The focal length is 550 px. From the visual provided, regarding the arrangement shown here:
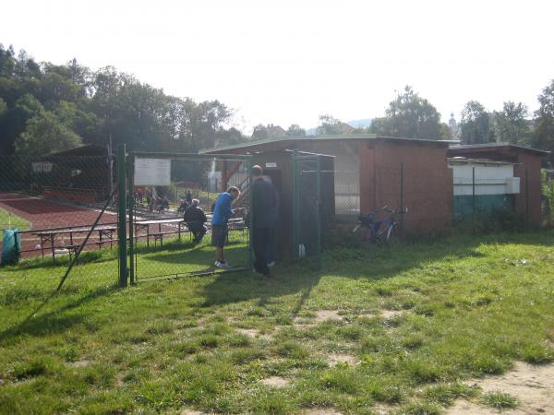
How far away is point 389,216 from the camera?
14.4 m

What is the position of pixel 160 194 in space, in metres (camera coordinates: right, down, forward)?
(-5.85, -0.67, 27.53)

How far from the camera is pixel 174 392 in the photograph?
165 inches

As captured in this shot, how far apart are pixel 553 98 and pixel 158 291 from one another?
65427 mm

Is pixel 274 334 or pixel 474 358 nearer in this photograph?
pixel 474 358

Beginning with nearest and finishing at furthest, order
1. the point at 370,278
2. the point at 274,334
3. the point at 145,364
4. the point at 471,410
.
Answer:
1. the point at 471,410
2. the point at 145,364
3. the point at 274,334
4. the point at 370,278

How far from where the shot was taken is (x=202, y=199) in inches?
898

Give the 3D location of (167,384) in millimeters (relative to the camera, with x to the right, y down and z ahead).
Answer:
(-866, 1399, 4348)

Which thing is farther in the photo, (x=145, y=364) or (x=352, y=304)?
(x=352, y=304)

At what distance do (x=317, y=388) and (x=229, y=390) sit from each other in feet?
2.24

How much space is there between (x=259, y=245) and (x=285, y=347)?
13.2 feet

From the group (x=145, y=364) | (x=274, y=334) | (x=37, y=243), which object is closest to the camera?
(x=145, y=364)

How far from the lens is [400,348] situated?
530cm

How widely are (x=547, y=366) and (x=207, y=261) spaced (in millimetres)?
7238

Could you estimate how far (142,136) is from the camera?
2820 inches

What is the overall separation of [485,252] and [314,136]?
623 cm

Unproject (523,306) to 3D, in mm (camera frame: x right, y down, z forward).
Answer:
(3085, 1244, 6887)

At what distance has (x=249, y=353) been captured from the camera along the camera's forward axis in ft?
16.8

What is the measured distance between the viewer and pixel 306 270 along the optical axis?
386 inches

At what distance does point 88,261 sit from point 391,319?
764 cm

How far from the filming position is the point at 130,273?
8359 millimetres

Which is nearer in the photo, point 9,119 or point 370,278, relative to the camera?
point 370,278

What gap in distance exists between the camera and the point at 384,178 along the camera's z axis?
1452 cm
